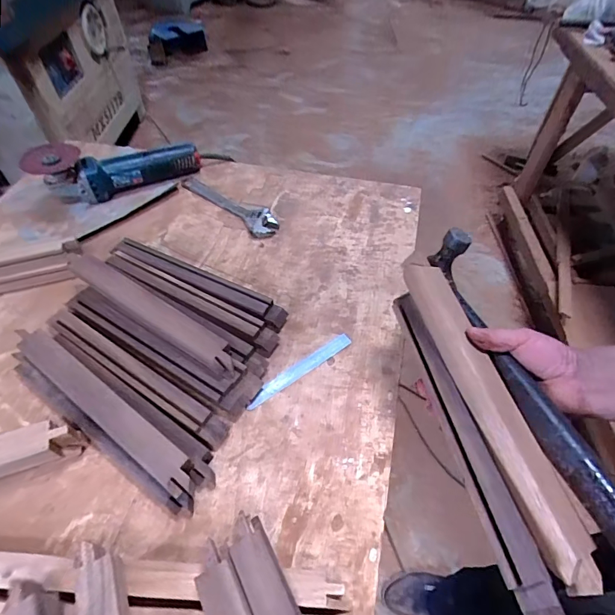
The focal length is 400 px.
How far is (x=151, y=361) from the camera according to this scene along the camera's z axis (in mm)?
523

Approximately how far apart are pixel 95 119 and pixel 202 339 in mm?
1593

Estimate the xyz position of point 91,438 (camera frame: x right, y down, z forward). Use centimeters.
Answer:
(-25.2, 15.3, 46.9)

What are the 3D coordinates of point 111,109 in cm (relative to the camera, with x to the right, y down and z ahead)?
(-85.7, -86.8, 176.0)

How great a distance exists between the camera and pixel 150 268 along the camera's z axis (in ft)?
1.99

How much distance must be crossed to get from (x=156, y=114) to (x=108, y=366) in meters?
2.08

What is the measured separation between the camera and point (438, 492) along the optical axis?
1.07 metres

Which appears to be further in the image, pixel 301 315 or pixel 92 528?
pixel 301 315

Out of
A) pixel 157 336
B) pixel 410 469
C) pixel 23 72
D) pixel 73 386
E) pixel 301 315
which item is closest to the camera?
pixel 73 386

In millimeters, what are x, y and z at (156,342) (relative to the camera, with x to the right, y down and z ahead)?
(-198, 46, 529)

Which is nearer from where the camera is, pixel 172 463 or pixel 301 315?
pixel 172 463

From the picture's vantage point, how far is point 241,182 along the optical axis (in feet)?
2.56

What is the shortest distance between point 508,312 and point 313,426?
1263 millimetres

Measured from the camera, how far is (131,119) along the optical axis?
6.339 feet

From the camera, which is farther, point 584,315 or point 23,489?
point 584,315

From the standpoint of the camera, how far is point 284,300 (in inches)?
24.07

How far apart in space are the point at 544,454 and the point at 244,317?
376 mm

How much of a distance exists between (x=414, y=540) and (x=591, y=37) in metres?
1.59

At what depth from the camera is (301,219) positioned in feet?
2.35

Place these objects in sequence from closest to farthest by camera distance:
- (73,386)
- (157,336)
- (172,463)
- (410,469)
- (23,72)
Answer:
(172,463)
(73,386)
(157,336)
(410,469)
(23,72)

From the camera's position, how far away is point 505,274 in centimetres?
157.6

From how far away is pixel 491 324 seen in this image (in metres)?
1.48

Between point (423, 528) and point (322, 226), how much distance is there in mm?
838
